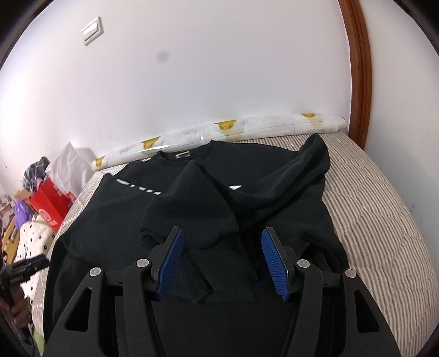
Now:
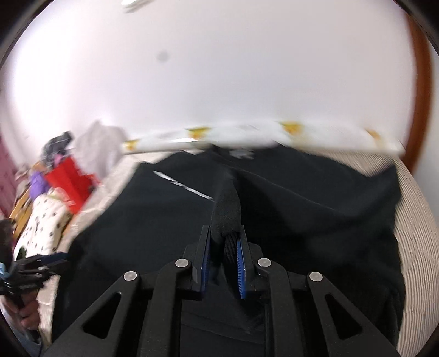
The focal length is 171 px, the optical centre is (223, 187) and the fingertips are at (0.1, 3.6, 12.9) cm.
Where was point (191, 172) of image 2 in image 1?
[144, 176]
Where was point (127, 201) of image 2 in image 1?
[96, 205]
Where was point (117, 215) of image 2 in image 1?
[88, 217]
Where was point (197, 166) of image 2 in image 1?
[149, 170]
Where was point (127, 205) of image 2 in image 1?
[96, 211]
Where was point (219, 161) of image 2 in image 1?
[165, 163]
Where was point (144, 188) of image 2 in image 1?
[109, 194]
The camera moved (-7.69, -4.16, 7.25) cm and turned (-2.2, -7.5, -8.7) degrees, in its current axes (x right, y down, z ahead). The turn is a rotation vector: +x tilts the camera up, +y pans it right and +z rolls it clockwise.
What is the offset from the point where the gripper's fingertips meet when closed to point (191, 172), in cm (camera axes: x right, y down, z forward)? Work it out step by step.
In image 1: (144, 176)
Lens distortion: too large to triangulate
Depth ≈ 35.5 cm
Right of the camera = (x − centre x) × depth ÷ focal length = (191 − 223) × 35.5 ÷ 171 = -6.6 cm
Down from the camera = (y − centre y) × depth ÷ focal length = (172 − 187) × 35.5 ÷ 171 = -3.1 cm
Offset = (right, down, depth) − fingertips = (-6.6, -3.1, 35.5) − (0.1, 3.6, 12.9) = (-6.7, -6.7, 22.6) cm
Between the fingers? no
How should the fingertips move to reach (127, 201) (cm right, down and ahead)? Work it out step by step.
In image 1: (96, 205)
Lens distortion: too large to triangulate
Depth ≈ 30.9 cm
Right of the camera ≈ -19.5 cm
Down from the camera ≈ 2.8 cm
Offset = (right, down, depth) − fingertips = (-19.5, 2.8, 30.9) − (0.1, 3.6, 12.9) = (-19.6, -0.8, 18.0) cm
Between the fingers? no
